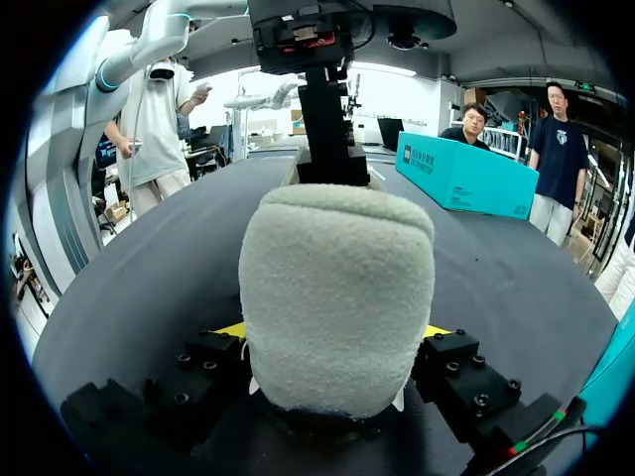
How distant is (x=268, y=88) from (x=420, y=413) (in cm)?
216.1

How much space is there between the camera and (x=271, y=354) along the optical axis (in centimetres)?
6.0

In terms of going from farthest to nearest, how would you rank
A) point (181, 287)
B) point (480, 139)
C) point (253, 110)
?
point (480, 139), point (253, 110), point (181, 287)

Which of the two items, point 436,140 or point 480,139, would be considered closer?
point 436,140

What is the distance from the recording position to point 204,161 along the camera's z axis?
102.90 inches

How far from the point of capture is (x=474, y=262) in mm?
222

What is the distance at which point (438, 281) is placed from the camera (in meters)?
0.193

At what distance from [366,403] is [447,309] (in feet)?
0.451

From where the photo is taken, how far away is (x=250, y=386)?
0.076 m

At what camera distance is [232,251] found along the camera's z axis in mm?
224

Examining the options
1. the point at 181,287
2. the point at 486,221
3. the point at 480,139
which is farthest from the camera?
the point at 480,139

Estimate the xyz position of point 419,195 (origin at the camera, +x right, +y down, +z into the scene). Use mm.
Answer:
(193, -108, 432)

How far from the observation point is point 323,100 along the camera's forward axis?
0.089m

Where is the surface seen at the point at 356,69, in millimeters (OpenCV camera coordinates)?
(515, -3817, 3366)

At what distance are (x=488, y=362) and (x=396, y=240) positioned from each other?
0.150m

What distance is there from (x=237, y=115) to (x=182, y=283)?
2.056 metres

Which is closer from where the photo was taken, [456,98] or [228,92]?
[228,92]

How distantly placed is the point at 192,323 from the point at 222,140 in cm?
241.8

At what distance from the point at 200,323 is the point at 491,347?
23.9cm

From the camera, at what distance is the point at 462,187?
1.138ft

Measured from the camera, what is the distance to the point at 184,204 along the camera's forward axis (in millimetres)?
360

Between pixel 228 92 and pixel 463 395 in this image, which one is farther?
pixel 228 92

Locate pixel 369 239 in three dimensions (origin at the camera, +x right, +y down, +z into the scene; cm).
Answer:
(0.9, -0.1, 5.1)
